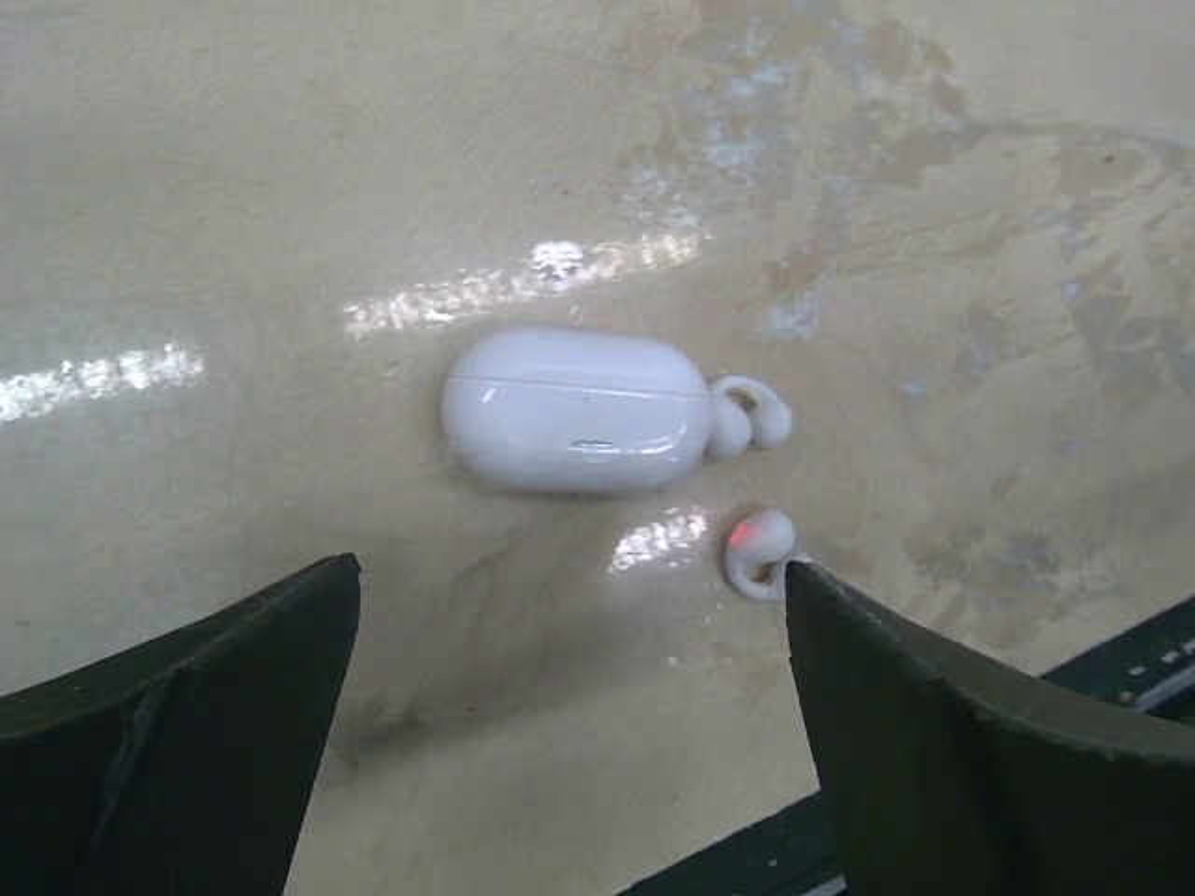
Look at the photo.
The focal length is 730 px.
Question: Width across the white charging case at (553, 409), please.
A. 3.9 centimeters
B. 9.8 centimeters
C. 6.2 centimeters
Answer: A.

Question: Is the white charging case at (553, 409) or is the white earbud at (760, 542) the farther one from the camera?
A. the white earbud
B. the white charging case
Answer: A.

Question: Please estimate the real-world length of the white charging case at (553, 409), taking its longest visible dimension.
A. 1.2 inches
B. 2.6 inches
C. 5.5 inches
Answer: B.

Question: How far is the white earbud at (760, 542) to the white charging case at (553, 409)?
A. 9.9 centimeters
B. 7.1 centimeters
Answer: B.

